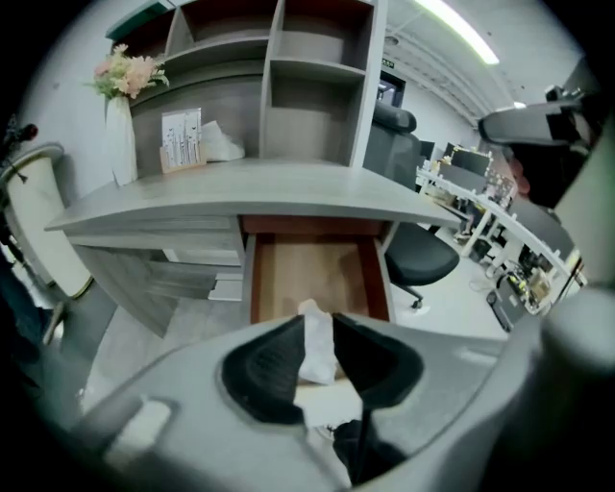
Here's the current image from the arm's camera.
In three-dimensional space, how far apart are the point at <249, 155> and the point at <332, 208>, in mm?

462 mm.

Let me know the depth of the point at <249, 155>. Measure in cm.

41.5 cm.

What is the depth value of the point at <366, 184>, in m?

0.207 m.

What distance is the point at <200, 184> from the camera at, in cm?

13.5 cm.

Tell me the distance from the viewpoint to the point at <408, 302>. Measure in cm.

82.4 cm.

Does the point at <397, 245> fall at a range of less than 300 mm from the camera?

No.

